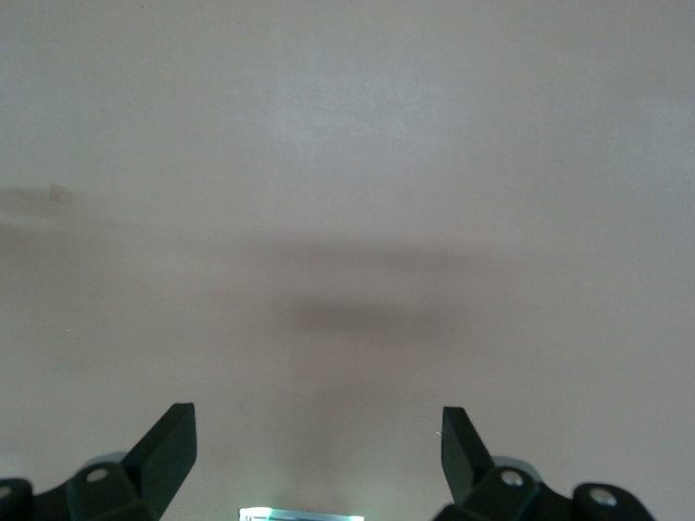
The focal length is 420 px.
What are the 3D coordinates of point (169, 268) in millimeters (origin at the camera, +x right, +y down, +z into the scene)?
(-247, 9, 574)

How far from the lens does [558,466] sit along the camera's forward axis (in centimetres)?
62.2

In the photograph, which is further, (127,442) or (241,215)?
(127,442)

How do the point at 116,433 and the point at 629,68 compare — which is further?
the point at 116,433

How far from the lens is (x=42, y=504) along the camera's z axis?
0.103m

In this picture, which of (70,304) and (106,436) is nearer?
(70,304)

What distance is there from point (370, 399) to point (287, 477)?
18.3 centimetres

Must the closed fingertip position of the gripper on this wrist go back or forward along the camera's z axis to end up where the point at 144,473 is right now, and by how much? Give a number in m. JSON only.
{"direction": "back", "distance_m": 0.049}

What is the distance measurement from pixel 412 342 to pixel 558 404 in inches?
9.20

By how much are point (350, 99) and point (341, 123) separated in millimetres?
31

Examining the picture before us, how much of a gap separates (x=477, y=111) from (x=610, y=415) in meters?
0.472

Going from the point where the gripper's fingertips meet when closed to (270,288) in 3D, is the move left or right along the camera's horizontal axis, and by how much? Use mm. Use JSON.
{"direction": "left", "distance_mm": 98}

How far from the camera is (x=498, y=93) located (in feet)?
1.690

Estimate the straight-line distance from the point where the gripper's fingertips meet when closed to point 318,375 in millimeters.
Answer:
450

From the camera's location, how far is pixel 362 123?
20.74 inches

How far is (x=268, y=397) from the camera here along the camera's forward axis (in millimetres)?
611

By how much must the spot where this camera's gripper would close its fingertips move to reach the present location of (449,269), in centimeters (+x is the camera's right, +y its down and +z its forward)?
(14.3, -5.0, 40.0)

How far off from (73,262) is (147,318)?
0.125 metres

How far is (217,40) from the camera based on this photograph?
51.1 centimetres

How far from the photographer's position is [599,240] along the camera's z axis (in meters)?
0.550

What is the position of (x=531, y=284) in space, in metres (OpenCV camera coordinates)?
(0.245, 0.031, 0.566)

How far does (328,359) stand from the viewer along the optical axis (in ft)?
1.955

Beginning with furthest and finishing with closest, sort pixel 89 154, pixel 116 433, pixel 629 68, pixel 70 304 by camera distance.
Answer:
pixel 116 433 > pixel 70 304 > pixel 89 154 > pixel 629 68

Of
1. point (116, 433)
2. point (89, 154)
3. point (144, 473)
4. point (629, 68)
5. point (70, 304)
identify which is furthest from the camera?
point (116, 433)

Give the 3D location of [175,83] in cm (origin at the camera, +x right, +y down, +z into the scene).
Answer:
(-21.9, -22.5, 52.2)

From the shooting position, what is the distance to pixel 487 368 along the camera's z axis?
592 millimetres

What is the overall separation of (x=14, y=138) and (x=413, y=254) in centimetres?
54.2
